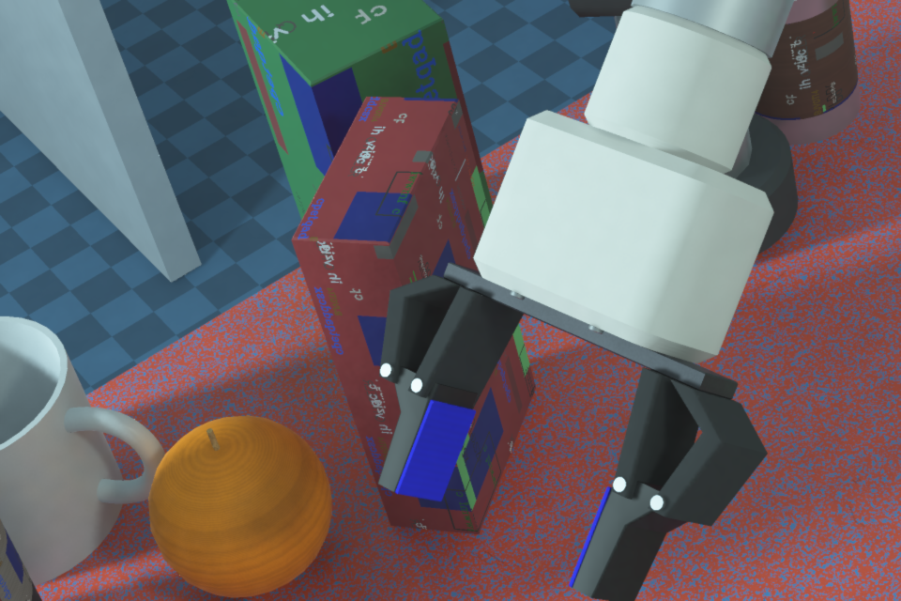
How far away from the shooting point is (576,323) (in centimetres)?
71.6

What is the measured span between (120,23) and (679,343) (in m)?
2.278

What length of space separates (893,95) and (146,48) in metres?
1.876

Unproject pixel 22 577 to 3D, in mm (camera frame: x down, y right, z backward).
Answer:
(109, -168, -880)

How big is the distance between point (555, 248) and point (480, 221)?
0.186 meters

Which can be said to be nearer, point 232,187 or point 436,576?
point 436,576

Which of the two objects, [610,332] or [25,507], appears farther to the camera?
[25,507]

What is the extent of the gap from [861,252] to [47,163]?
6.011 ft

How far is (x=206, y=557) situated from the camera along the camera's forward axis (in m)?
0.875

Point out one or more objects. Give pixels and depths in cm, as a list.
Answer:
- box (391, 238): 81.1 cm

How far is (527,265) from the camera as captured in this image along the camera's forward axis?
2.346ft

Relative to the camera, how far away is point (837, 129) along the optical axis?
1.051 meters

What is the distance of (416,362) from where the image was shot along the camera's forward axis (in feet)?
2.501

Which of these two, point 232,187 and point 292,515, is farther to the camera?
point 232,187

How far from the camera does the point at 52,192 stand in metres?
2.643

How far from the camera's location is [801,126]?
1.045 m

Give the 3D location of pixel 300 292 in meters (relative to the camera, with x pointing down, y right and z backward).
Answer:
(-0.004, -0.070, -1.051)

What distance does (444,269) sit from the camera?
2.824 feet
